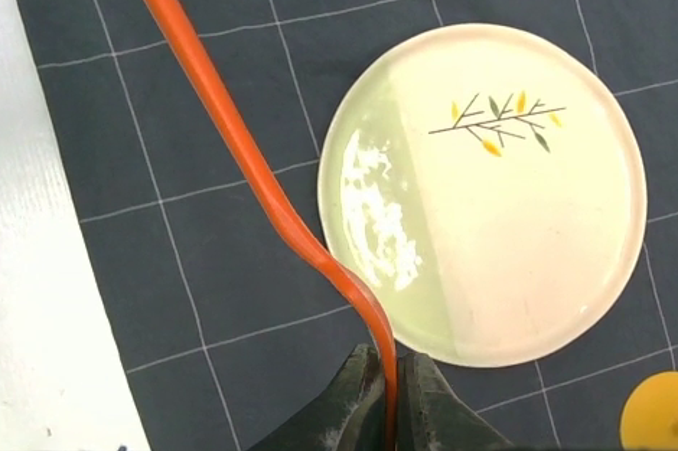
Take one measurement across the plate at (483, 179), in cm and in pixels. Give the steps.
Physical span ≈ 21.1 cm
Edges: (381, 56), (589, 327)
Span in the image = sqrt((589 - 381)^2 + (327 - 56)^2) = 342 px
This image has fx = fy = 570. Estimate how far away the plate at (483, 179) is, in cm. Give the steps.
Distance from the camera = focal length * physical span / span in the image = 570 * 21.1 / 342 = 35.2 cm
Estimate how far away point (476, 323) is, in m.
0.351
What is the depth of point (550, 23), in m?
0.366
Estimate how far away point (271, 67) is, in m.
0.334
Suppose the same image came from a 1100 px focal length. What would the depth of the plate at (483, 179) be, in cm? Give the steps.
Distance from the camera = focal length * physical span / span in the image = 1100 * 21.1 / 342 = 67.9 cm
